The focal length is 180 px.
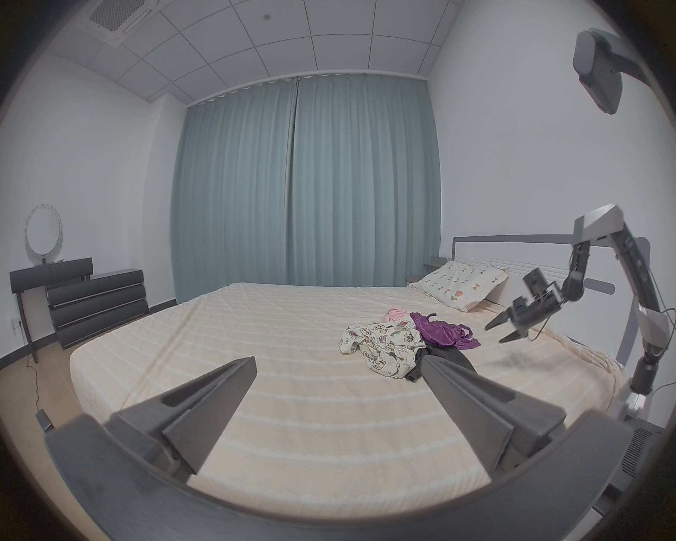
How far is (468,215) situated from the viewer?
49.98 inches

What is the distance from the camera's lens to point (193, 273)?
1.98 m

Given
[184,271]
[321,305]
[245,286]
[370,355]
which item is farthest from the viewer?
[184,271]

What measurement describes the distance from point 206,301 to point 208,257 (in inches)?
46.84

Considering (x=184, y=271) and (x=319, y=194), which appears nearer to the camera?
(x=319, y=194)

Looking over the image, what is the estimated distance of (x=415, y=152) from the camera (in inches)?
65.37

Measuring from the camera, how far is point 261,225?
184.7 cm

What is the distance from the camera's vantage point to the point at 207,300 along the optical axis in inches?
41.55

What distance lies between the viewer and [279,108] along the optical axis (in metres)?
1.64

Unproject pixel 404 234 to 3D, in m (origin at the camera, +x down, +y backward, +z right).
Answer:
(-0.374, -1.806, 0.687)

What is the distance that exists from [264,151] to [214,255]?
1.33 meters

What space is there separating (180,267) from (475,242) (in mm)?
3239

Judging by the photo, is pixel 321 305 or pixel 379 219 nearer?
pixel 321 305

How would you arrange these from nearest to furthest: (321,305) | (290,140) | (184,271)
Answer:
1. (321,305)
2. (290,140)
3. (184,271)

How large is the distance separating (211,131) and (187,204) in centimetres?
100.4

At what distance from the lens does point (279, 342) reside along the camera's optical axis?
63.7cm

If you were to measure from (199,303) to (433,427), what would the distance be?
4.221 ft

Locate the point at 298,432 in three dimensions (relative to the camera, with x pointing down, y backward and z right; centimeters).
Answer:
(32.1, -28.2, -7.7)

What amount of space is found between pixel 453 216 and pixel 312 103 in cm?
196.7

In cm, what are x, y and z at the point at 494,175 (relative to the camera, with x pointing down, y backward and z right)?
(-64.9, -91.4, 107.2)

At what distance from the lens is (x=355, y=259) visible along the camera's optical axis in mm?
1840

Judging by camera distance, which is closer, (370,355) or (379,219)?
(370,355)

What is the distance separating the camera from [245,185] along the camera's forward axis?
1789mm
